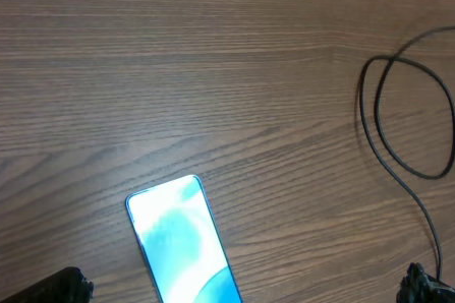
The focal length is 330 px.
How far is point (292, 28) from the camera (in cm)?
42.9
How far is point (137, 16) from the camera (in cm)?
34.9
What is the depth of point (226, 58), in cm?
38.4
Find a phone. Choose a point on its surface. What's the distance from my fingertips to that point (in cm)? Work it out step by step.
Where the fingertips would meet: at (244, 286), depth: about 9.5 cm
Phone: at (171, 218), depth: about 32.4 cm
Ahead = object depth - fingertip depth = 32.4 - 9.5 = 22.9 cm
Right of the fingertips: about -7.4 cm
Down from the fingertips: about 1.4 cm
Distance = sqrt(ahead^2 + right^2 + down^2) = sqrt(22.9^2 + (-7.4)^2 + 1.4^2) = 24.1 cm
